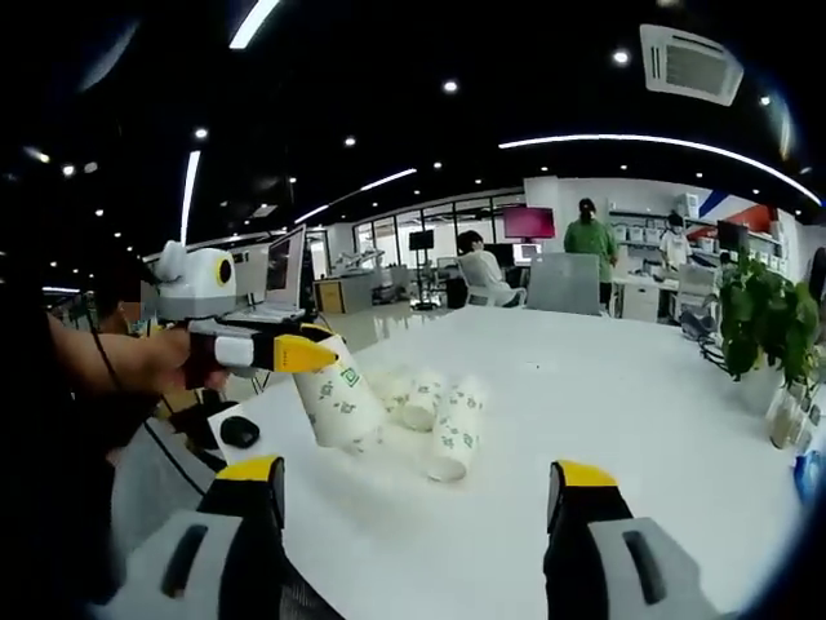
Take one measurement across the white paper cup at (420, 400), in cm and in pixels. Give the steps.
True span ≈ 10.2 cm
Opposite edges: (412, 429), (430, 371)
Apparent span = √((430 − 412)² + (429 − 371)²) = 61 px
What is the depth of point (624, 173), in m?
3.09
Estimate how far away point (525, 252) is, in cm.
286.0
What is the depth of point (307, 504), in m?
0.27
